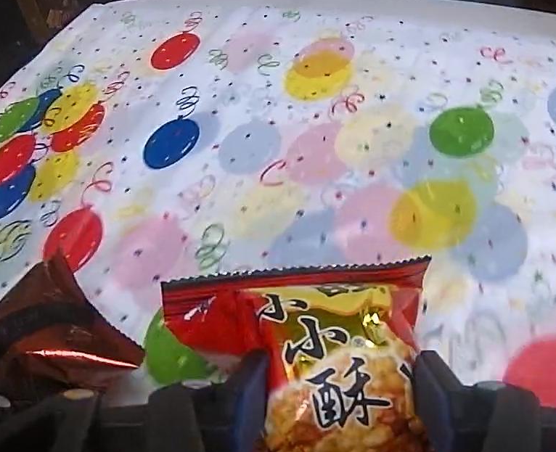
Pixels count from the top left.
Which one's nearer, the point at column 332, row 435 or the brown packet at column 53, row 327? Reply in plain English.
That would be the point at column 332, row 435.
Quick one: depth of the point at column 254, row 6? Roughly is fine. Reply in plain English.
Maybe 43 centimeters.
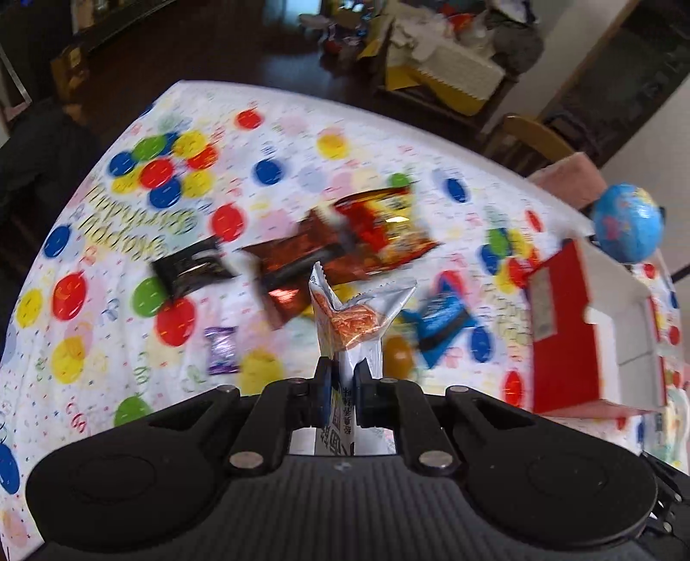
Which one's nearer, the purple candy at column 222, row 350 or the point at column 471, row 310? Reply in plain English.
That would be the purple candy at column 222, row 350.
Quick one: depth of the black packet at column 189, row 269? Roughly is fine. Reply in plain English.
Maybe 26 centimeters.
